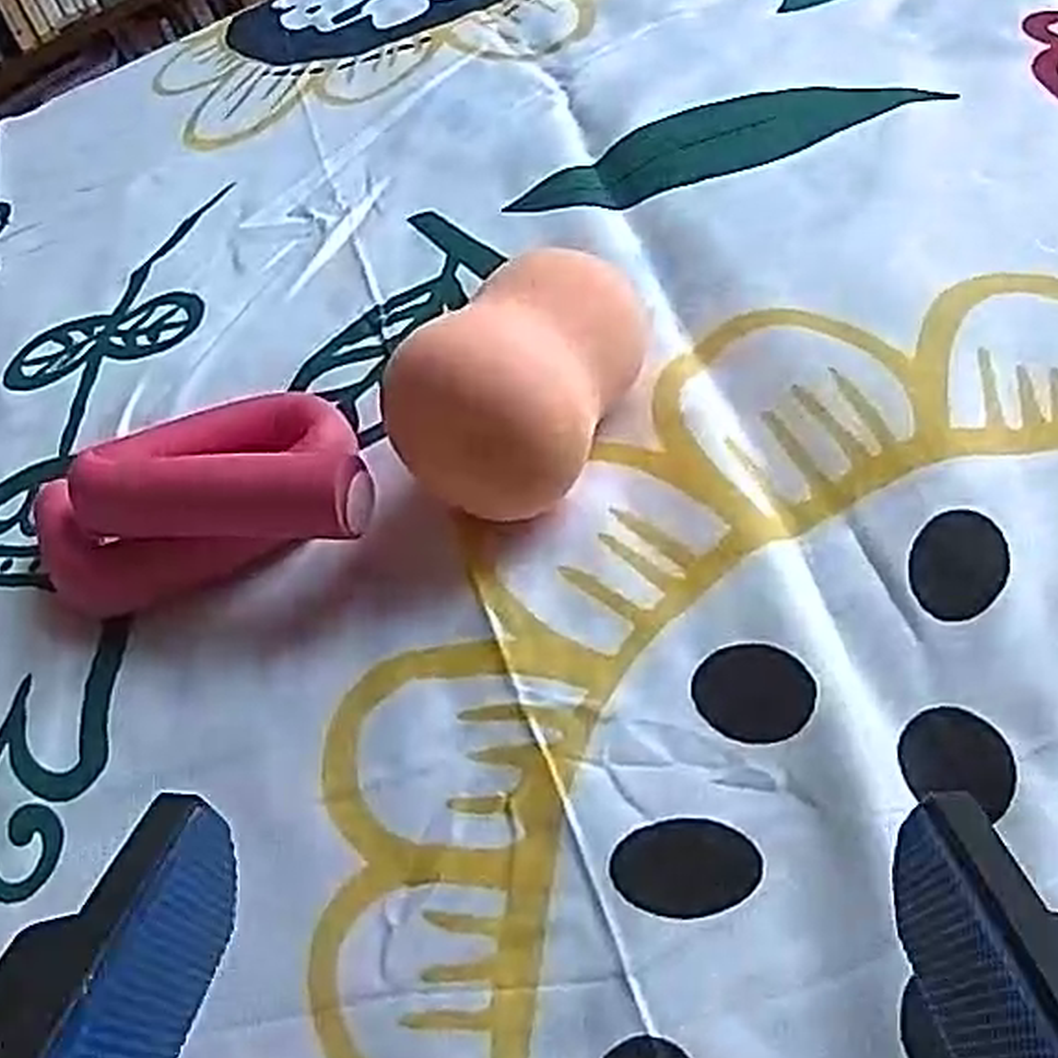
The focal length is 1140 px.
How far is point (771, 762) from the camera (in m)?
0.159
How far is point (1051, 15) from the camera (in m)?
0.271
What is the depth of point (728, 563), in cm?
18.5
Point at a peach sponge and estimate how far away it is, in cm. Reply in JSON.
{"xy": [511, 410], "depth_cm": 18.6}
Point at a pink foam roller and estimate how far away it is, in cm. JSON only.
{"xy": [216, 511], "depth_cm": 20.0}
